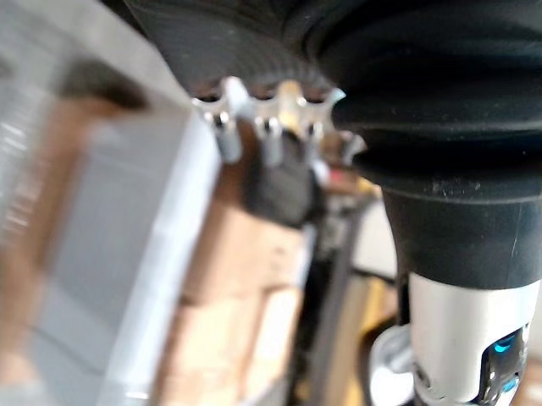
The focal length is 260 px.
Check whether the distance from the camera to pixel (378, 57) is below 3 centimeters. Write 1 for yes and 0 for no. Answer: 0
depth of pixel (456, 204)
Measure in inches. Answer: 2.5 inches.
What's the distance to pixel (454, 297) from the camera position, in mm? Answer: 74 millimeters.
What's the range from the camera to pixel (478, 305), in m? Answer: 0.072 meters.
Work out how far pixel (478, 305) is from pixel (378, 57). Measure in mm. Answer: 71 millimeters.
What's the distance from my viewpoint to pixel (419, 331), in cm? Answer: 8.7 centimeters.
